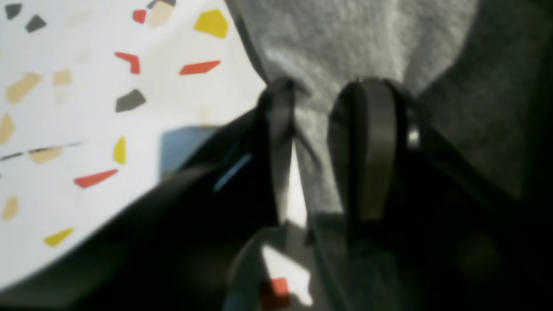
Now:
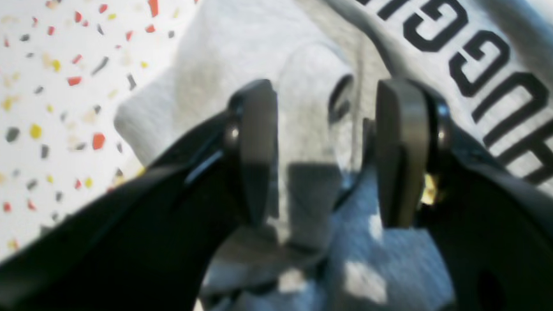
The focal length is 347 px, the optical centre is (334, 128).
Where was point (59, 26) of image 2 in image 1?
out of view
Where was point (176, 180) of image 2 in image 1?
on the gripper
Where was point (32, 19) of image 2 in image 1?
out of view
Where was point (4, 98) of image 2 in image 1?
out of view
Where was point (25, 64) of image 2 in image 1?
out of view
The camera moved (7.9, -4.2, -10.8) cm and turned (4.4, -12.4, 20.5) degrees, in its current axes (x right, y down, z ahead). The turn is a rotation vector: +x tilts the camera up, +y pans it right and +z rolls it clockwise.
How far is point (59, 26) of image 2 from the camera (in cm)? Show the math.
In image 1: out of view, so can't triangulate
Depth ≈ 28.6 cm
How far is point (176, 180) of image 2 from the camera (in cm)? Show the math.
In image 1: it moves with the camera, so can't triangulate
Depth ≈ 7.5 cm
